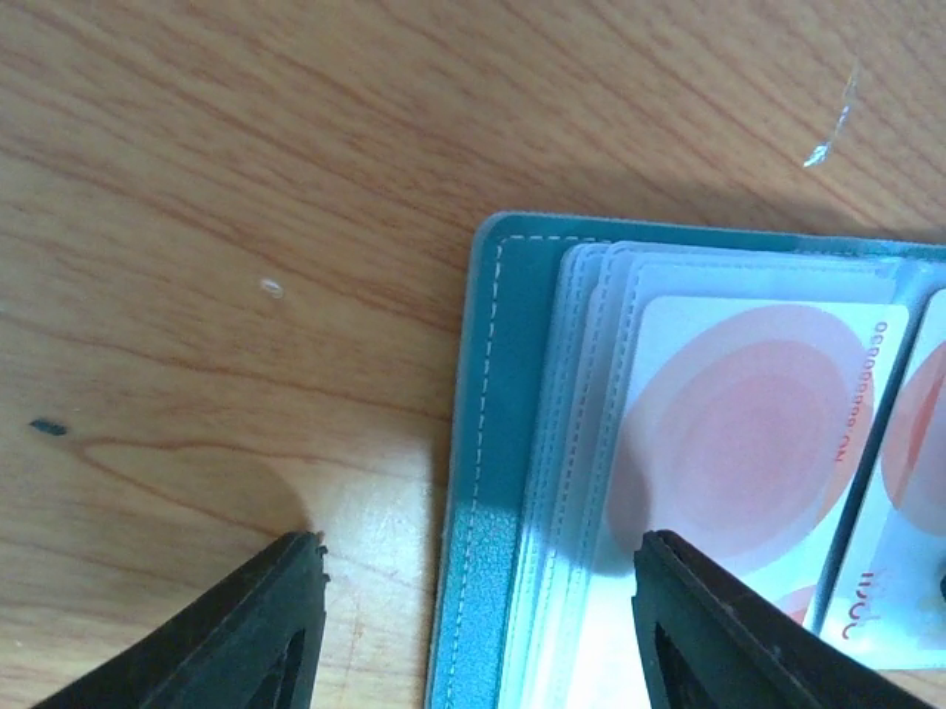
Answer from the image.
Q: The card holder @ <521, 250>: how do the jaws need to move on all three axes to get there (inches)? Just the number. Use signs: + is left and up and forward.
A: (-0.3, 2.0, 0.5)
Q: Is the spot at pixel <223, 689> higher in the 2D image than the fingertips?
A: no
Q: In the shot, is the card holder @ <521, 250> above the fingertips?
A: yes
